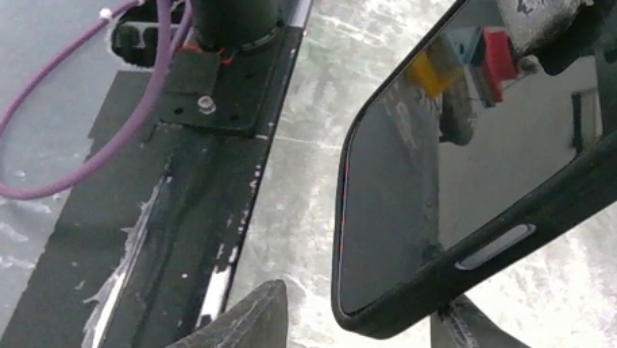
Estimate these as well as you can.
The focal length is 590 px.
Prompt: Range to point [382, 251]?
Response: Point [382, 251] is at a depth of 0.135 meters.

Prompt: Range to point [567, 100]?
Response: Point [567, 100] is at a depth of 0.098 meters.

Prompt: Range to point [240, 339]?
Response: Point [240, 339] is at a depth of 0.105 meters.

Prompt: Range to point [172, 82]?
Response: Point [172, 82] is at a depth of 0.446 meters.

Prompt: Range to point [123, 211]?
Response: Point [123, 211] is at a depth of 0.392 meters.

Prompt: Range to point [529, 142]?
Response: Point [529, 142] is at a depth of 0.103 meters.

